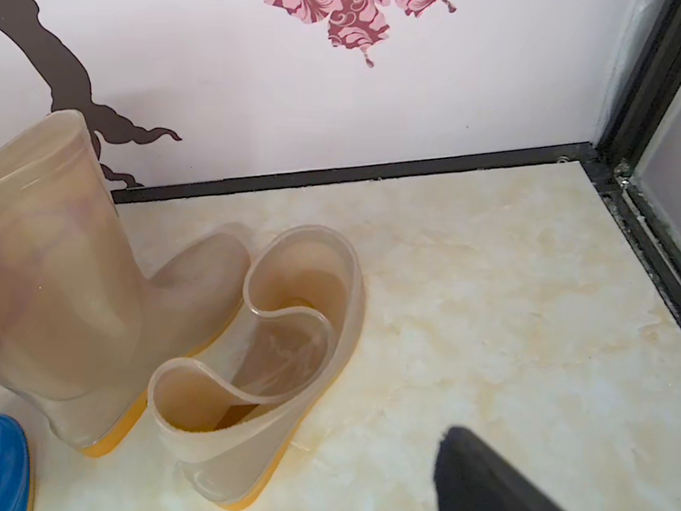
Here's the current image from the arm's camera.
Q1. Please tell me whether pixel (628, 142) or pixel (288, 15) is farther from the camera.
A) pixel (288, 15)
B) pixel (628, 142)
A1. B) pixel (628, 142)

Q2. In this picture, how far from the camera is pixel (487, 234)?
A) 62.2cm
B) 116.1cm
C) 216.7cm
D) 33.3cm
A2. A) 62.2cm

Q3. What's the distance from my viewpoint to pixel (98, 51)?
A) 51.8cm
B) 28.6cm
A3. A) 51.8cm

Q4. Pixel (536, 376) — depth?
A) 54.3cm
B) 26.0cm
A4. A) 54.3cm

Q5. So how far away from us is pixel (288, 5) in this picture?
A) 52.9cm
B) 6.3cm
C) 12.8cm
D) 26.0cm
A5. A) 52.9cm

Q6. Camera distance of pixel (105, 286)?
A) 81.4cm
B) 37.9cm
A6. B) 37.9cm

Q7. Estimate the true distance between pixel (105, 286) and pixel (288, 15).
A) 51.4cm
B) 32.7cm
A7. B) 32.7cm

